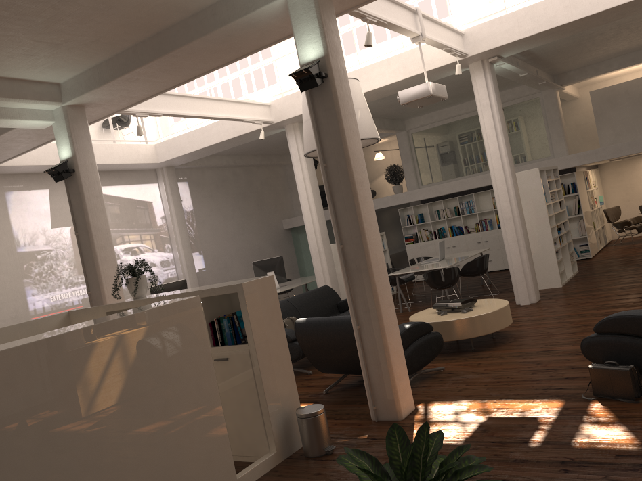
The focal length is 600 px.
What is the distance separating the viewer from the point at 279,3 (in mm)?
7035

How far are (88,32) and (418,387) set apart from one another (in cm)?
623

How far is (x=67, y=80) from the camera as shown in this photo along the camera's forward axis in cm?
917

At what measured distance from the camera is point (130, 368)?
492 cm

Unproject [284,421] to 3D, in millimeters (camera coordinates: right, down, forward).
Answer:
(-387, 1931, 6411)

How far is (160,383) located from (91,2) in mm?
4415

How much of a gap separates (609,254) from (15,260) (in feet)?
51.1

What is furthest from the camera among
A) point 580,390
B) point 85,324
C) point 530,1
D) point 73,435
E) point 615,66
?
point 615,66

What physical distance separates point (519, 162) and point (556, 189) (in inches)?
156

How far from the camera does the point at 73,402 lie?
4.46 metres

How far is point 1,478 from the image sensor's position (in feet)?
13.0

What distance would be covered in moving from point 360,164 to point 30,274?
10.0 m

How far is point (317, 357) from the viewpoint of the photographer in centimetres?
836

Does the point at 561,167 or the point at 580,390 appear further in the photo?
the point at 561,167

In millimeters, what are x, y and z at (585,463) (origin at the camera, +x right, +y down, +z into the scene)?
(2142, 1810, 4867)

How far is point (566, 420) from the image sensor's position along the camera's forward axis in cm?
583

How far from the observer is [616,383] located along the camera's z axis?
6.08 meters

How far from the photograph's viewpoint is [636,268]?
13.8m

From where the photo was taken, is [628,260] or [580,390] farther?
[628,260]

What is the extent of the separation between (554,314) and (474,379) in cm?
361

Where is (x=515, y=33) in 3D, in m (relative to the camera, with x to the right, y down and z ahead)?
(3.54, -3.77, 10.93)

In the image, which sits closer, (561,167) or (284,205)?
(561,167)

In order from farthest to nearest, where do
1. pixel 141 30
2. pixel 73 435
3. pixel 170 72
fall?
pixel 170 72
pixel 141 30
pixel 73 435
